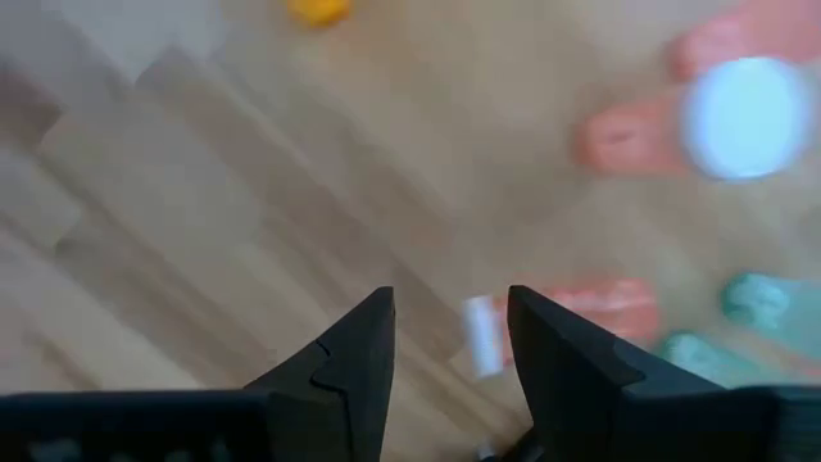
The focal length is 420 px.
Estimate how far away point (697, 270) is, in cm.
15.9
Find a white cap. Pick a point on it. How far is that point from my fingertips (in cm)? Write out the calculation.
Where the fingertips would meet: at (459, 302), depth: about 10.9 cm
White cap: at (748, 117), depth: about 8.8 cm
Ahead = object depth - fingertip depth = 8.8 - 10.9 = -2.1 cm
Right of the fingertips: about 6.0 cm
Down from the fingertips: about -4.3 cm
Straight-line distance = sqrt(ahead^2 + right^2 + down^2) = sqrt((-2.1)^2 + 6.0^2 + (-4.3)^2) = 7.7 cm
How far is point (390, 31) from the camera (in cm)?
13.8
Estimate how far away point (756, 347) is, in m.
0.164
